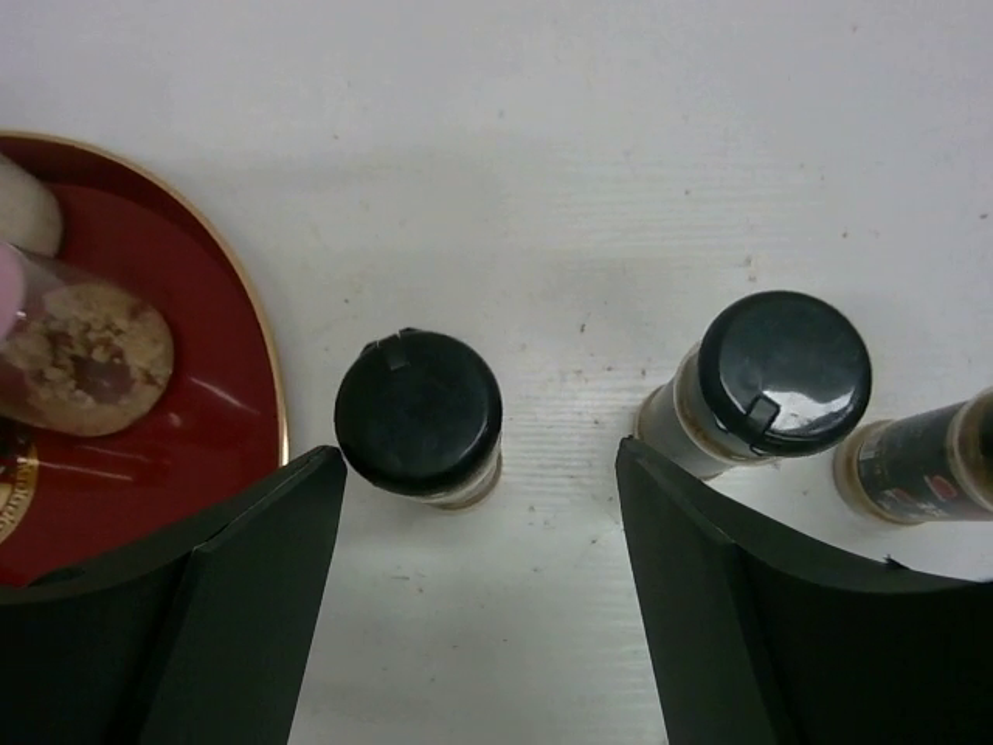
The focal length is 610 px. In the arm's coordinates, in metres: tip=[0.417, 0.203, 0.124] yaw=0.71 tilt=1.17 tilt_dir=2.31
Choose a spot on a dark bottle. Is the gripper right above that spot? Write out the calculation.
Dark bottle: at (931, 458)
Where the gripper would land: (478, 457)
Gap right in the image: about 0.135 m
Gap up in the image: about 0.003 m
Image right, in the arm's axes = (cos(yaw), sin(yaw)) = (cos(0.71), sin(0.71)) = (0.758, 0.652)
Image up, in the arm's axes = (-sin(yaw), cos(yaw)) = (-0.652, 0.758)
Move = gap right * image right + gap up * image up = 0.135 * (0.758, 0.652) + 0.003 * (-0.652, 0.758) = (0.100, 0.090) m
Goal = tip + move = (0.417, 0.203) + (0.100, 0.090) = (0.517, 0.293) m
Length of the move = sqrt(0.100^2 + 0.090^2) = 0.135 m
Lined up (within 0.02 m)? 0.135 >= 0.02, so no
